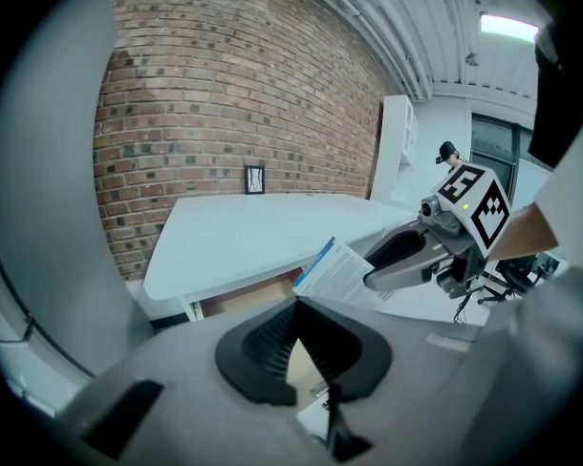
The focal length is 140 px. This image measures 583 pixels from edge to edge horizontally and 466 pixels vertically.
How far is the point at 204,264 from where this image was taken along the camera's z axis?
0.197 meters

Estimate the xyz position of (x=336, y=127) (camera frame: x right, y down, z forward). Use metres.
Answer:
(0.350, -0.815, 0.933)

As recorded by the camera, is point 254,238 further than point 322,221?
No

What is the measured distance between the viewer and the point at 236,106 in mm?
529

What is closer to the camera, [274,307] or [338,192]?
[274,307]

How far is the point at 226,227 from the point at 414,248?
37.1cm

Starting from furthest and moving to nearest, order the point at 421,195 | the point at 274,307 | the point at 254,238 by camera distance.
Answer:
1. the point at 421,195
2. the point at 254,238
3. the point at 274,307

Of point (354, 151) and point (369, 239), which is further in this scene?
point (354, 151)

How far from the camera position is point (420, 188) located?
1.655 metres

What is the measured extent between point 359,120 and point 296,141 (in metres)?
0.803

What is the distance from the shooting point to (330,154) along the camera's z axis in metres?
1.000

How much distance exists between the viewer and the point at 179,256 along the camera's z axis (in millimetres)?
204

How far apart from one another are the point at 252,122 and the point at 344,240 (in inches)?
28.23

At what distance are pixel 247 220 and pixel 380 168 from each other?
5.163 feet

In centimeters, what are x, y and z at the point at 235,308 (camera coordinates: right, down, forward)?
(-15.7, 21.5, 36.7)

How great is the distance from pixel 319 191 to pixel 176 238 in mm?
1000

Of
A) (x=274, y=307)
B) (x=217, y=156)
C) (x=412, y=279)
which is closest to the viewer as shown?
(x=274, y=307)

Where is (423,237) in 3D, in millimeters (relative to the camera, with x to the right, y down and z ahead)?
(167, 7, 145)

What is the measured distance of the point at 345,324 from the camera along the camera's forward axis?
2.75 inches

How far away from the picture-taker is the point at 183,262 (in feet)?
0.631

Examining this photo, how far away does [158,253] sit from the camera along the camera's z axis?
7.82 inches

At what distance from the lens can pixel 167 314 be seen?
2.181ft

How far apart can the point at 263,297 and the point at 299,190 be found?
0.744m
